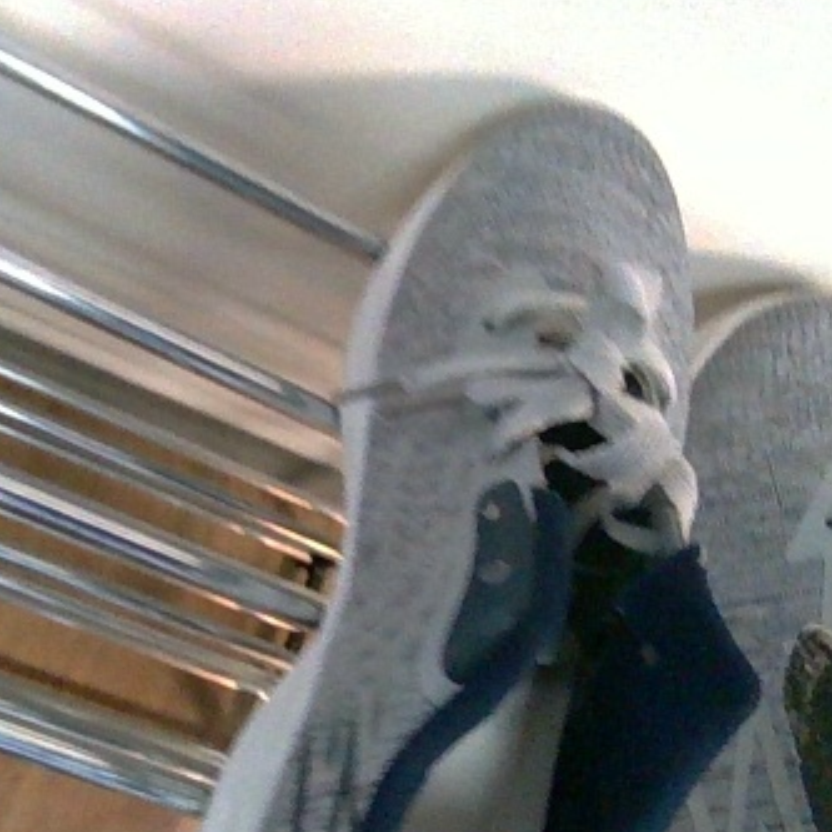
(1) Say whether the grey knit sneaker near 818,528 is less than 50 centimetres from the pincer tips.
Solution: yes
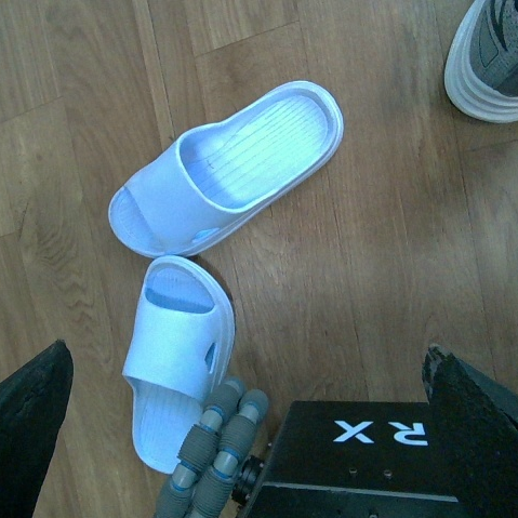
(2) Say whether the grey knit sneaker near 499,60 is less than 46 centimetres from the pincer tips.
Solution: yes
